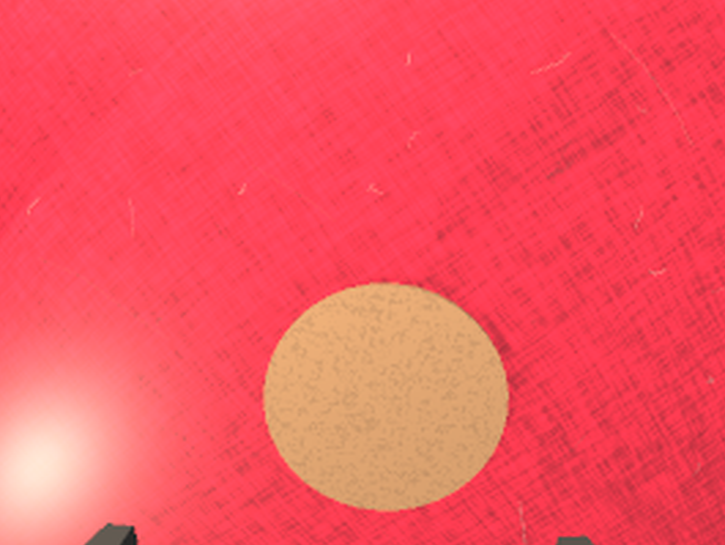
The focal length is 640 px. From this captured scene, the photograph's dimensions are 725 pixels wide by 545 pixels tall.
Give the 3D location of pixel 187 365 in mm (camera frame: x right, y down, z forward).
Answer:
(-64, 33, 227)

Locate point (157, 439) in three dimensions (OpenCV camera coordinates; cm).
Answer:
(-8.0, 6.3, 23.4)

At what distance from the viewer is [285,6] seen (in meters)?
0.199

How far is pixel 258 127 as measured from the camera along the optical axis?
0.682ft

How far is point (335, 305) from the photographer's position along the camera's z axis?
8.47 inches

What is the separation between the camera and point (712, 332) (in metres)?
0.215

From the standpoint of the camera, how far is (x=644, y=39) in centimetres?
19.5

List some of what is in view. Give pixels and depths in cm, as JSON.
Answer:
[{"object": "coaster", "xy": [387, 398], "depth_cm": 22.1}]

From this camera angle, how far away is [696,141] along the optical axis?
0.201m

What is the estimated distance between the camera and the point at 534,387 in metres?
0.222

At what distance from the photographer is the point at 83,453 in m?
0.237

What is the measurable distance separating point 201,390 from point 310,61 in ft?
0.400
